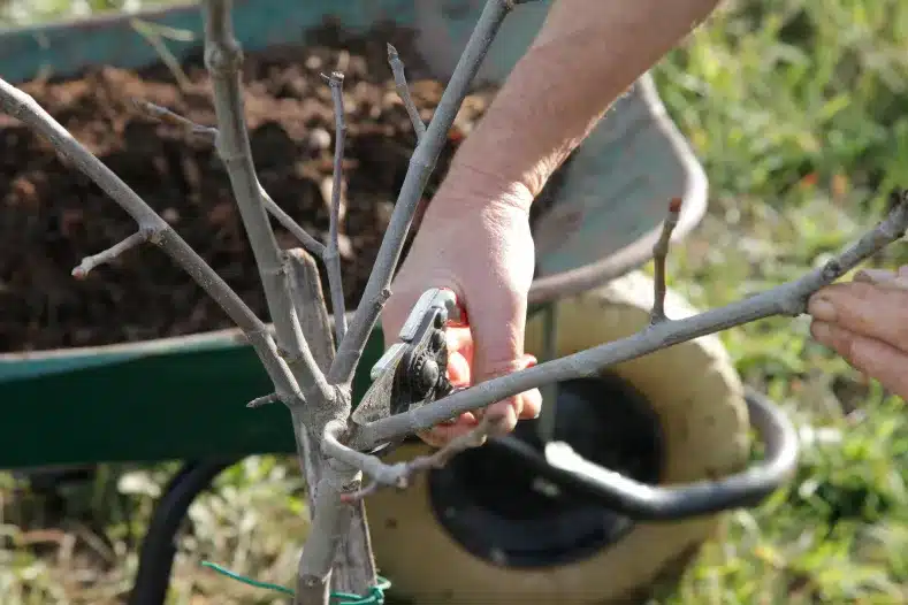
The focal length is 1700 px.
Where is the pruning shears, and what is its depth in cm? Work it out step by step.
Pixel: (413, 361)
Edge pixels: (369, 452), (452, 291)
Size in the image = sqrt((452 - 369)**2 + (452 - 291)**2) = 181 px
True size ~ 9.9 cm
Distance = focal length * true size / size in the image = 1700 * 9.9 / 181 = 93.0 cm
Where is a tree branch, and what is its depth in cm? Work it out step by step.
Pixel: (336, 205)
Edge pixels: (336, 71), (338, 343)
Size in the image = sqrt((338 - 336)**2 + (343 - 71)**2) = 272 px
True size ~ 14.2 cm
Distance = focal length * true size / size in the image = 1700 * 14.2 / 272 = 88.8 cm
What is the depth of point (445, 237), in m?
1.018
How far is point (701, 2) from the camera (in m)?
1.102
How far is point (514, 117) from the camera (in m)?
1.067
